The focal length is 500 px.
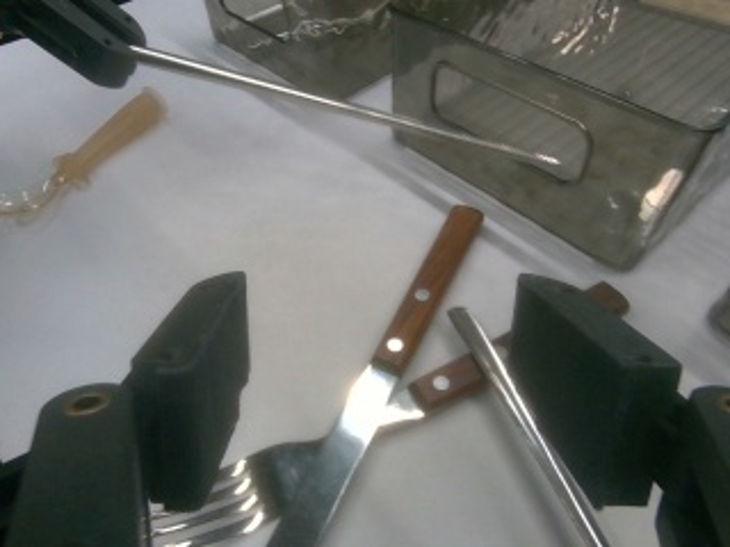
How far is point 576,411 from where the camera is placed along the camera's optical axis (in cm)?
8.2

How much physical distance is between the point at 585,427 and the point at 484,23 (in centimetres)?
28.2

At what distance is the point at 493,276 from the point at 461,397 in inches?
2.49

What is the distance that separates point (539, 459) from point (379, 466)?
0.055m

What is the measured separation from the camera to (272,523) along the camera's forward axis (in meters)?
0.165

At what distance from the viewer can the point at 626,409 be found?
72 mm

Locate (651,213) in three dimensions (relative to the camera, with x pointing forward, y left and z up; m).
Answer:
(0.201, -0.112, 0.024)

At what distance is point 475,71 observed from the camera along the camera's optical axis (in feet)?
0.718

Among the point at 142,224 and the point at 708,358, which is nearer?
the point at 708,358

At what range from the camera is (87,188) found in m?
0.280

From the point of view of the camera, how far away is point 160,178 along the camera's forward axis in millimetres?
283

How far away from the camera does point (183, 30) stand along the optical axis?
0.401 m

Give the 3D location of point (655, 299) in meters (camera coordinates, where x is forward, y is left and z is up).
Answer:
(0.220, -0.124, -0.011)

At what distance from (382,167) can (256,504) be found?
0.613 ft

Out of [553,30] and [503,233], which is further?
[553,30]

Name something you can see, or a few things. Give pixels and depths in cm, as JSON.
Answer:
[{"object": "wooden-handled knife", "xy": [400, 340], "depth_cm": 19.7}]

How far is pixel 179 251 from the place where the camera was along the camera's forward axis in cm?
24.6

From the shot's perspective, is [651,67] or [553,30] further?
[553,30]
